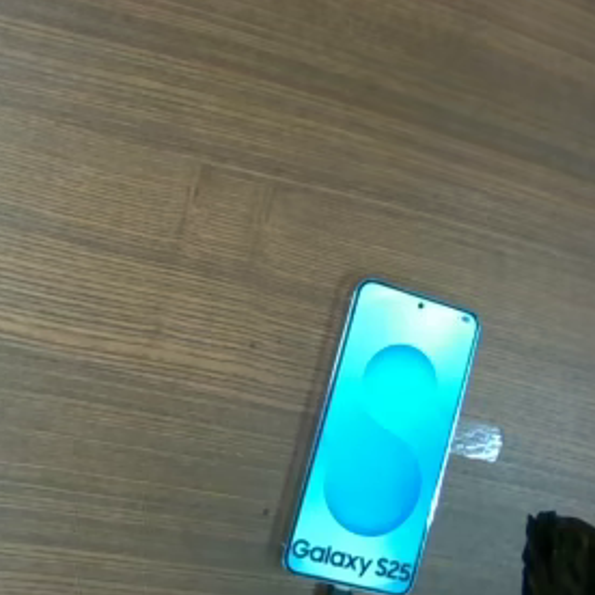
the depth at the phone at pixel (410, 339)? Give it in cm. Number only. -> 34.6
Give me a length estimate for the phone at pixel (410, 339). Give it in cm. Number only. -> 14.6
